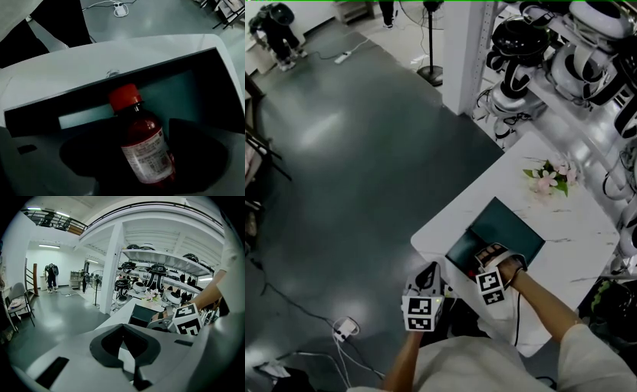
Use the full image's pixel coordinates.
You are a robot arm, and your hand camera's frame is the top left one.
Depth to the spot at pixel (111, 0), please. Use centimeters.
90.0 cm
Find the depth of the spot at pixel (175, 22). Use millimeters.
926 mm
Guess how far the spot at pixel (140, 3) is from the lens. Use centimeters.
91.8 cm
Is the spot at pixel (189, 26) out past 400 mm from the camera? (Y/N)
Y
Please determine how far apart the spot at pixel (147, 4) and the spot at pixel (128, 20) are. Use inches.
16.7 in
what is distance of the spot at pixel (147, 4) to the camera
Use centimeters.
92.0 cm
